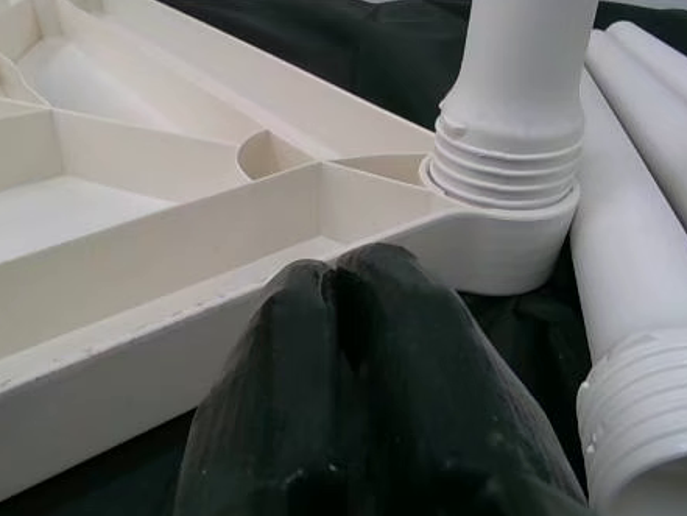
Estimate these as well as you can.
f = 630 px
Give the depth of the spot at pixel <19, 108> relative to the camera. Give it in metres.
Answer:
Roughly 0.229 m
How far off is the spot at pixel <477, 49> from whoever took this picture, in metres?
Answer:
Roughly 0.165 m
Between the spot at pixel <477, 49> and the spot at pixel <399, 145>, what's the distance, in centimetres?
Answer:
Roughly 4.4 cm
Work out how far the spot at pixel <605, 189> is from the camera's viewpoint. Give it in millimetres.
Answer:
Roughly 192 mm
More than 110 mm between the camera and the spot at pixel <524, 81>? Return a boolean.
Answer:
True
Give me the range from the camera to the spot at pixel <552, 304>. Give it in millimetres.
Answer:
Roughly 188 mm
